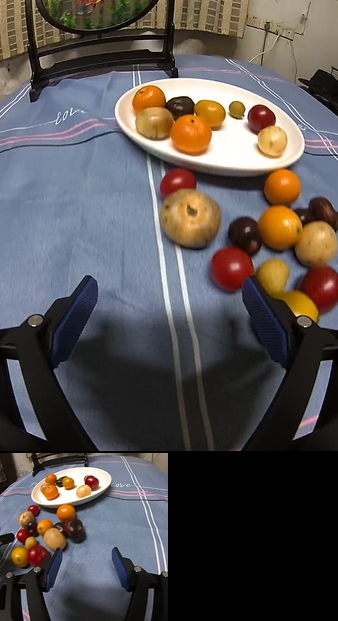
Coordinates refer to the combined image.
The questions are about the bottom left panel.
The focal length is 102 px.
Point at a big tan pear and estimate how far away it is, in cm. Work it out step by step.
Position in the image: (54, 538)
Opposite edges: (46, 530), (62, 549)
Size in the image = sqrt((62 - 46)^2 + (549 - 530)^2) = 25 px
Physical size: about 4.0 cm
Depth = focal length * physical size / size in the image = 102 * 4.0 / 25 = 16.3 cm
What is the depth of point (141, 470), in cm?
36.6
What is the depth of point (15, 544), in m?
0.187
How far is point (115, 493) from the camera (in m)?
0.270
